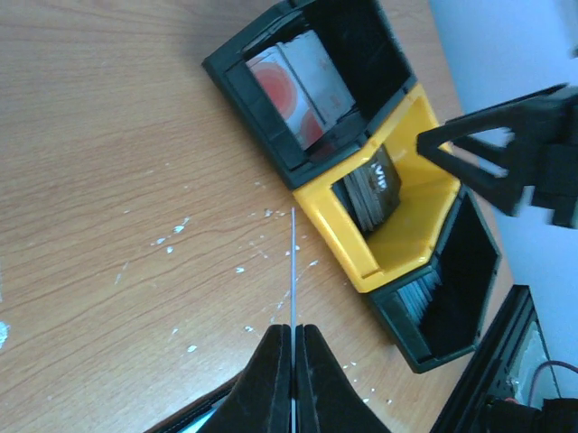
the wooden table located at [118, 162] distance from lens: 9 in
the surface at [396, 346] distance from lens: 16 in
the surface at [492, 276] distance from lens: 16 in
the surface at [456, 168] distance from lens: 9 in
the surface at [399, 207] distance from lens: 16 in
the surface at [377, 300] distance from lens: 13 in
